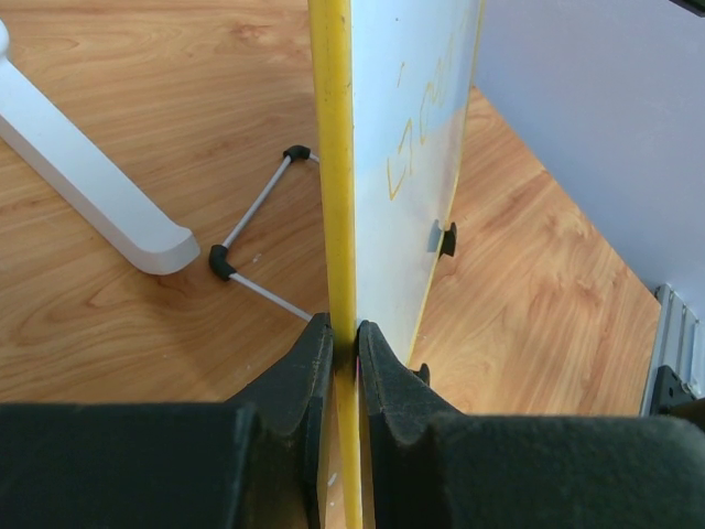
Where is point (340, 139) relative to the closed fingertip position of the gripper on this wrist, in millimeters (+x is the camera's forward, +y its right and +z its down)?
(-49, 0, -46)

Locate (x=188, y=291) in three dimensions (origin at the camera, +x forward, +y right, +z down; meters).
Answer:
(0.288, -0.100, 0.017)

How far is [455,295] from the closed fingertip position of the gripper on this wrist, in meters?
0.296

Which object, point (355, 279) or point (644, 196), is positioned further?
point (644, 196)

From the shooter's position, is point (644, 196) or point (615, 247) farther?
point (615, 247)

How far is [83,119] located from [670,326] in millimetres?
736

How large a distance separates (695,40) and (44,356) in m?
0.765

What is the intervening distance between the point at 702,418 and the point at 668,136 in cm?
39.0

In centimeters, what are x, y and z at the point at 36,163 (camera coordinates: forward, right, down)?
(26.6, -17.9, -5.7)

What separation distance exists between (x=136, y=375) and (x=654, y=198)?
73.0 centimetres

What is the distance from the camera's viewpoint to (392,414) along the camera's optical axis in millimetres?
75

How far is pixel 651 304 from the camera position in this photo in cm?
66.8

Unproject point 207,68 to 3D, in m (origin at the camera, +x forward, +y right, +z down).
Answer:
(0.397, -0.122, -0.164)

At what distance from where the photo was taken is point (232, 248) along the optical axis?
0.321 metres

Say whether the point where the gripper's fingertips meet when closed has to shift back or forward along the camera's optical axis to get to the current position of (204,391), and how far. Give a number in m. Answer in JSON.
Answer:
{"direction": "forward", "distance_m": 0.114}

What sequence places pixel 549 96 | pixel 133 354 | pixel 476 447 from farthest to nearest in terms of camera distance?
1. pixel 549 96
2. pixel 133 354
3. pixel 476 447

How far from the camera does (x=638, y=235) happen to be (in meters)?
0.725

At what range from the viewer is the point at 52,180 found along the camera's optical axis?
0.878ft

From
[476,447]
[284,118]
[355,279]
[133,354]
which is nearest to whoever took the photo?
[476,447]

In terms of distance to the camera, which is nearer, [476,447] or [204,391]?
[476,447]

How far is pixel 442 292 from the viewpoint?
42.0cm

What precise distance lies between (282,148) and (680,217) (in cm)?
60.5

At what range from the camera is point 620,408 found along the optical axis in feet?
1.606

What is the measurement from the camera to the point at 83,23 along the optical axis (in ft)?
1.136

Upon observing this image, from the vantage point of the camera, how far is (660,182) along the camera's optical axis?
2.234 ft

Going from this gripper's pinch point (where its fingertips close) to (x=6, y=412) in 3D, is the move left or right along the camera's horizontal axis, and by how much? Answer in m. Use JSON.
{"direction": "left", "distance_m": 0.023}

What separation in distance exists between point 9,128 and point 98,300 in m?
0.109
